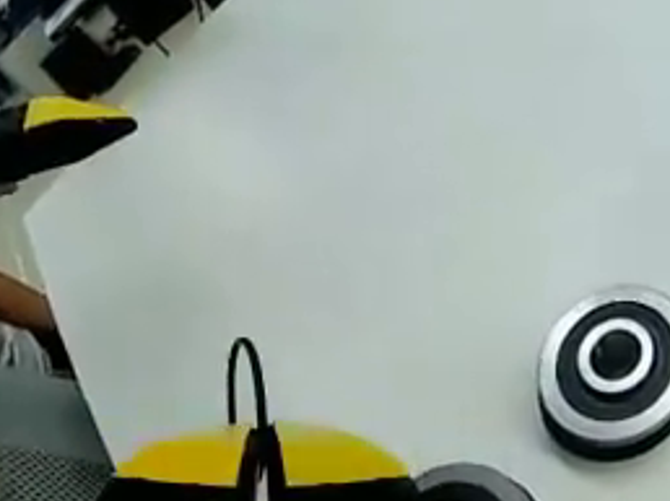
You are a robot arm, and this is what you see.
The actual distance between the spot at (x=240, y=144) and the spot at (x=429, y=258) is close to 17.0 centimeters.
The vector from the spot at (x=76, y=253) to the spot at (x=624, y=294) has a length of 34.8 centimeters.
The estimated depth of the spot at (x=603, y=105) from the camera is 18.8 centimeters.
